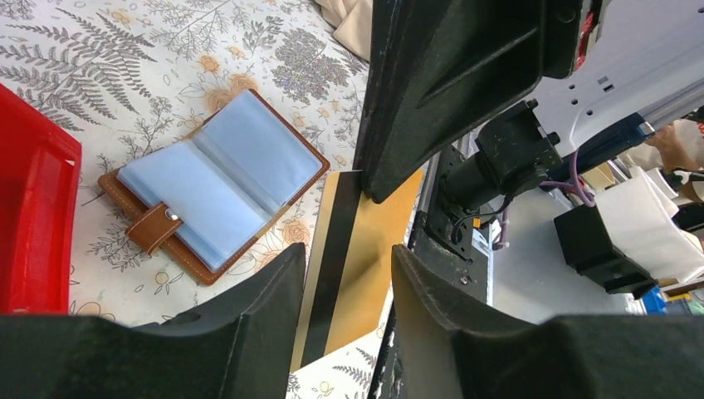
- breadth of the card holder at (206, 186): 10 cm
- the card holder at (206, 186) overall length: 15 cm
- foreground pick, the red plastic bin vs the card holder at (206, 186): the red plastic bin
